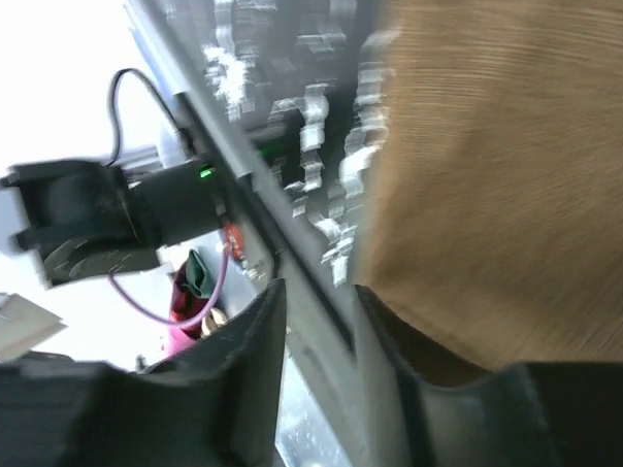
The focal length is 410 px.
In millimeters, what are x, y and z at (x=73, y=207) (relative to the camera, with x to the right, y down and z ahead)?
(-160, -17, 274)

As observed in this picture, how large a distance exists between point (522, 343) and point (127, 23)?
0.578 m

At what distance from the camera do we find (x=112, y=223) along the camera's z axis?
282mm

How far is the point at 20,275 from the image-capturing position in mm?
268

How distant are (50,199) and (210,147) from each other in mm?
123

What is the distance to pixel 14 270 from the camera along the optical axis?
0.264 metres

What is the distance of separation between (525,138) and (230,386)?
0.267ft

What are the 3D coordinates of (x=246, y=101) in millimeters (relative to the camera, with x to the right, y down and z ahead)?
(-40, -81, 249)

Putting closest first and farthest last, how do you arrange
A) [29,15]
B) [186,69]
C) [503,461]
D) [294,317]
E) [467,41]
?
1. [503,461]
2. [467,41]
3. [294,317]
4. [186,69]
5. [29,15]

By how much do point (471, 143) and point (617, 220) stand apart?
37mm

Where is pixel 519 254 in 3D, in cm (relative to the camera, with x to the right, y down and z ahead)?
(5.5, 0.5, 10.5)

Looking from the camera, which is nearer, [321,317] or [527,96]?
[527,96]

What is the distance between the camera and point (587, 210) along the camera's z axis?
84 millimetres

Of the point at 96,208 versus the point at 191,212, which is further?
the point at 191,212

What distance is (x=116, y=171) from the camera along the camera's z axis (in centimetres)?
31.0

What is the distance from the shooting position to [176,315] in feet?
2.116

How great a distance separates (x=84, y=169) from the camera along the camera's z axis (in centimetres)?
28.9

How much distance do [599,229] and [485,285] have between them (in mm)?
42

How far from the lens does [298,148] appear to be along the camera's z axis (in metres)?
0.207

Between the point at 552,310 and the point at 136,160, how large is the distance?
2.172ft

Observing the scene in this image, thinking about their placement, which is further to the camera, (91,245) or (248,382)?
(91,245)

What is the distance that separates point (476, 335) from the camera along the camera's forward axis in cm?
13.2

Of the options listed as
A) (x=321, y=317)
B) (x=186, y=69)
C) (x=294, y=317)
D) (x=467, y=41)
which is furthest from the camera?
(x=186, y=69)
